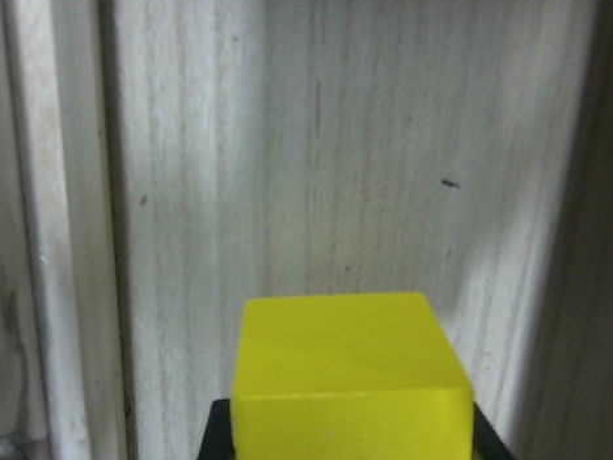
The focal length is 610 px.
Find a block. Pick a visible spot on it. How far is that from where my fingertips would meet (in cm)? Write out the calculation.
Where the fingertips would meet: pixel (344, 432), depth ~ 16.0 cm
Block: pixel (352, 412), depth ~ 12.5 cm
Forward = object depth - fingertip depth = 12.5 - 16.0 = -3.5 cm
Right of the fingertips ~ -0.1 cm
Down from the fingertips ~ -1.7 cm
Distance = sqrt(forward**2 + right**2 + down**2) = sqrt((-3.5)**2 + (-0.1)**2 + (-1.7)**2) = 3.9 cm
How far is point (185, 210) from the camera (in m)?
0.169
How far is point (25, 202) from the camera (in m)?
0.125
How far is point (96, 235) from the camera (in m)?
0.151
